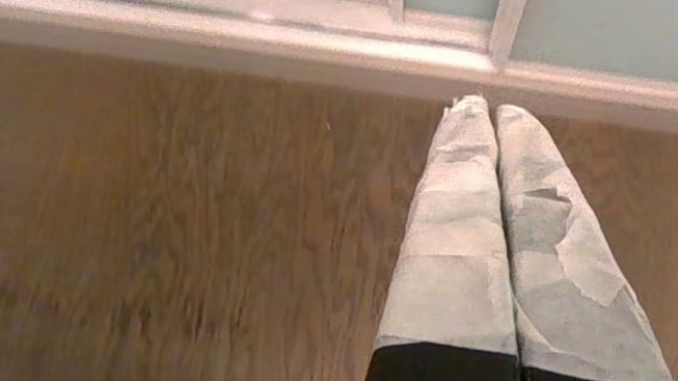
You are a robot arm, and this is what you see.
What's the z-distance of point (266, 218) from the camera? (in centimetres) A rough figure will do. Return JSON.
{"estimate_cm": 72}
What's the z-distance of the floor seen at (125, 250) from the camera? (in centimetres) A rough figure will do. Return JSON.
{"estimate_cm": 73}
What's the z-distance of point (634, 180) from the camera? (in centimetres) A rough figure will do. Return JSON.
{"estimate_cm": 69}
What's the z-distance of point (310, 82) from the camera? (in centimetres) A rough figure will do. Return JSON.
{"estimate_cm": 76}
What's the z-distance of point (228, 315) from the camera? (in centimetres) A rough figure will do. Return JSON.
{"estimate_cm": 70}
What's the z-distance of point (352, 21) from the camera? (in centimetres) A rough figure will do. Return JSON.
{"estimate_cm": 71}
